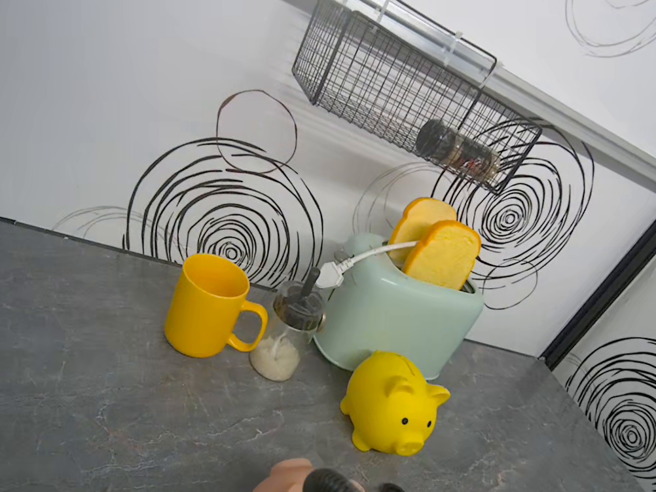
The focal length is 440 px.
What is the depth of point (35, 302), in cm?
50.1
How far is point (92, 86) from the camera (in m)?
0.575
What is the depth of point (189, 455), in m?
0.438
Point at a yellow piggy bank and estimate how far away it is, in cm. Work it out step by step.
Location: (389, 403)
Opposite edges: (368, 449), (412, 363)
Apparent size = √((412 - 368)² + (449 - 363)²) = 97 px
Real size ≈ 10.9 cm
Depth = focal length · real size / apparent size = 440 · 10.9 / 97 = 49.4 cm
